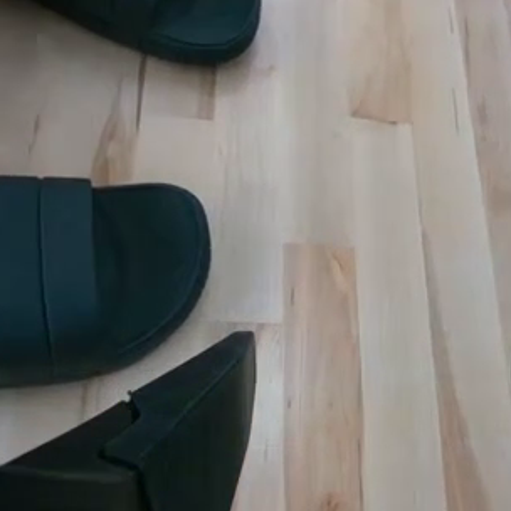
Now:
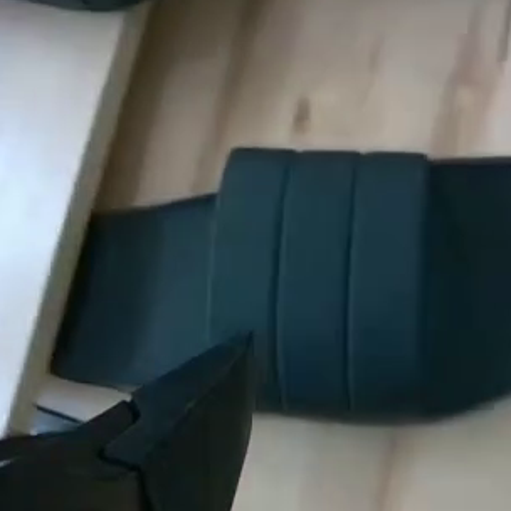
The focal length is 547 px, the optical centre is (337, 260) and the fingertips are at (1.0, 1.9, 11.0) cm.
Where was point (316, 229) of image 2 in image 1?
[12, 230]
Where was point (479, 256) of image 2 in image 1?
[135, 245]
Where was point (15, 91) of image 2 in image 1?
out of view
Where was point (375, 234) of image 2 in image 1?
[60, 231]
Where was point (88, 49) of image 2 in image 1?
out of view
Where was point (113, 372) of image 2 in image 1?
out of view
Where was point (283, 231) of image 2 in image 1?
out of view
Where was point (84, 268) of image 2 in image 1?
out of view
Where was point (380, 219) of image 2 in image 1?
[63, 221]
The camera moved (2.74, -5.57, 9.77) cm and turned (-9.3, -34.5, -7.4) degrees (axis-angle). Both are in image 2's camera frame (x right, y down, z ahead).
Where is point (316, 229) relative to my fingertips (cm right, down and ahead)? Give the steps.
Match in image 1: (12, 230)
Lens distortion: small
With the camera's turn undone = (12, 230) rotated by (9.3, 34.5, 7.4) degrees = (381, 131)
Disparity in y = 131 - 229 = -98 px
Pixels from centre = 131 - 260 = -129 px
Depth = (focal length · move down - pixels from centre · move ahead) / disparity = (547 · (-5.57) - (-129) · 9.77) / (-98) = (-3046.79 - (-1260.33)) / (-98) = -1786.46 / (-98) = 18.2 cm
Right of the camera = (x - centre x) · depth / focal length = (316 - 337) · 18.2 / 547 = -0.7 cm
Down from the camera = (y - centre y) · depth / focal length = (229 - 260) · 18.2 / 547 = -1.0 cm
From the fingertips = (right, down, depth) - fingertips = (-0.7, -1.0, 18.2) - (1.0, 1.9, 11.0) = (-1.7, -2.9, 7.2) cm
Between the fingers? no
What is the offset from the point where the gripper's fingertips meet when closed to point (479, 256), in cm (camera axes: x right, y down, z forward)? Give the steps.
Match in image 1: (135, 245)
Lens distortion: small
With the camera's turn undone = (135, 245) rotated by (9.3, 34.5, 7.4) degrees = (485, 150)
Disparity in y = 150 - 256 = -106 px
Pixels from centre = 150 - 260 = -110 px
Depth = (focal length · move down - pixels from centre · move ahead) / disparity = (547 · (-5.57) - (-110) · 9.77) / (-106) = (-3046.79 - (-1074.7)) / (-106) = -1972.09 / (-106) = 18.6 cm
Right of the camera = (x - centre x) · depth / focal length = (479 - 337) · 18.6 / 547 = 4.8 cm
Down from the camera = (y - centre y) · depth / focal length = (256 - 260) · 18.6 / 547 = -0.1 cm
From the fingertips = (right, down, depth) - fingertips = (4.8, -0.1, 18.6) - (1.0, 1.9, 11.0) = (3.8, -2.0, 7.6) cm
Between the fingers? no
